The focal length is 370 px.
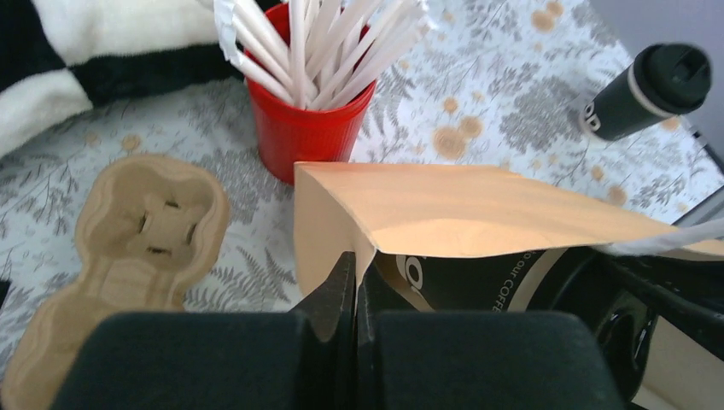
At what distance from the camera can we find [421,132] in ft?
1.499

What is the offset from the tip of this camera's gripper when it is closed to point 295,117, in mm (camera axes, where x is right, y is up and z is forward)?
(-50, 89, 131)

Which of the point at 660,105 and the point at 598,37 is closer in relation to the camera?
the point at 660,105

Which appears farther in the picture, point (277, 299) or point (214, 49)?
point (277, 299)

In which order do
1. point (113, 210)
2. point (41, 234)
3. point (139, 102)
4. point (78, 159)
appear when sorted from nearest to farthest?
point (113, 210) → point (41, 234) → point (78, 159) → point (139, 102)

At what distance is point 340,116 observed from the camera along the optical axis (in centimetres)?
28.9

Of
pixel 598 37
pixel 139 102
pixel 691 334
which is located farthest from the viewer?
pixel 598 37

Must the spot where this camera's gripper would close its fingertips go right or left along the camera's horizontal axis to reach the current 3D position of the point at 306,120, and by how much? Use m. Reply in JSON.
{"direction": "left", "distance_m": 0.042}

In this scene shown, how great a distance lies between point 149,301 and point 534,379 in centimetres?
31.7

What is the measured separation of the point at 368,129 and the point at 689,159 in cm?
48.4

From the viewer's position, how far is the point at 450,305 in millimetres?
197

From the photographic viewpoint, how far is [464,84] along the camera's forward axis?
492mm

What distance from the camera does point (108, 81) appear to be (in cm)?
29.9

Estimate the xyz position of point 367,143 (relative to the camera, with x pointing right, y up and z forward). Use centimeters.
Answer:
(0.4, 7.7, 43.7)

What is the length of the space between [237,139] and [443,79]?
0.276 m

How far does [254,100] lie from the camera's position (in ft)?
0.942

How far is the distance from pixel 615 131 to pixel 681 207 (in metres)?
0.156

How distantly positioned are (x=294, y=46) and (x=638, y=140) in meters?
0.517

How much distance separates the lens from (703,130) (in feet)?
1.924

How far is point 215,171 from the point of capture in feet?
1.285

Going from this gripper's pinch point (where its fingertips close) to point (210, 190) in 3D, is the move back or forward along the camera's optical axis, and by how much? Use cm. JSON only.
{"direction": "forward", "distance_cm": 16.7}

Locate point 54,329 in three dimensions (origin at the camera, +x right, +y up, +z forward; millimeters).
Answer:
(-227, -88, 266)

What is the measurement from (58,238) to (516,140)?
1.716 feet

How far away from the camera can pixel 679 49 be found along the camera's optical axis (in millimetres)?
408

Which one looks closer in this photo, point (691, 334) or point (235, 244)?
point (691, 334)

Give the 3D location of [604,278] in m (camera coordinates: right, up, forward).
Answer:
(0.095, -0.027, 0.144)

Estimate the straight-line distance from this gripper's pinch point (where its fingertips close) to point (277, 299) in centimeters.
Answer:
24.4
